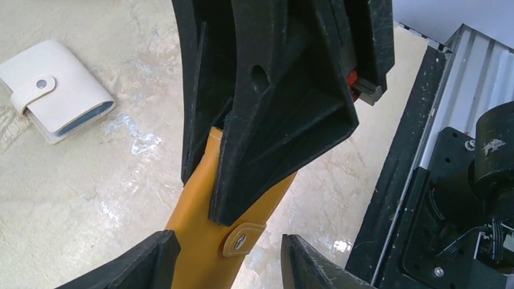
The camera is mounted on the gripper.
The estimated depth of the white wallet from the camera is 33 cm.
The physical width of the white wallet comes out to 8 cm.
